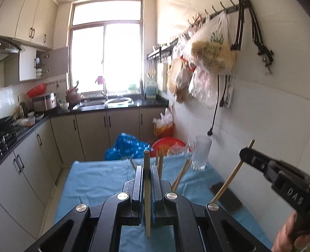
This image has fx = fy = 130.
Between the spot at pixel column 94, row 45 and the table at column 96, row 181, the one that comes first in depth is the table at column 96, row 181.
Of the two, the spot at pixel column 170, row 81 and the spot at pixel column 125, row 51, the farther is the spot at pixel column 125, row 51.
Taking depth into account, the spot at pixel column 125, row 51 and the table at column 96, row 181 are 74.7 inches apart.
